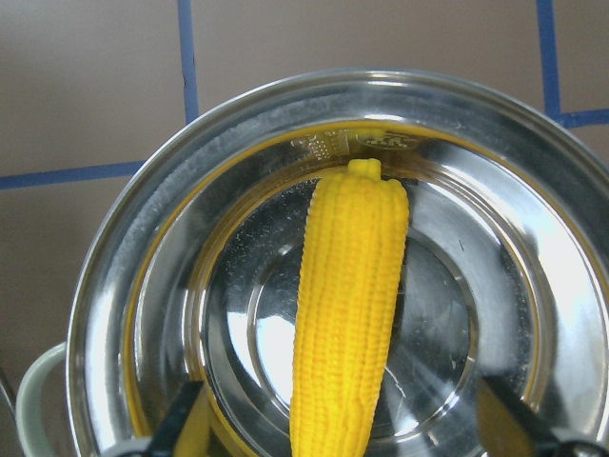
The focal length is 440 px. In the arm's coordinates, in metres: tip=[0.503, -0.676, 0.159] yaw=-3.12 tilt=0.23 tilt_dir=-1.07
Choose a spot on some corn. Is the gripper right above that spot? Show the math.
Corn: pixel (358, 209)
Where the gripper would land: (345, 356)
Error right in the picture ≈ 0.010 m
Error up in the picture ≈ 0.073 m
Picture right, in the arm's axes = (cos(yaw), sin(yaw)) = (cos(-3.12), sin(-3.12)) = (-1.000, -0.022)
Picture up, in the arm's axes = (-sin(yaw), cos(yaw)) = (0.022, -1.000)
Move = error right × picture right + error up × picture up = 0.010 × (-1.000, -0.022) + 0.073 × (0.022, -1.000) = (-0.008, -0.073) m
New position = tip + move = (0.503, -0.676) + (-0.008, -0.073) = (0.495, -0.749) m
Length of the move = √((-0.008)² + (-0.073)²) = 0.073 m
Lined up (within 0.02 m)? 0.073 ≥ 0.02, so no
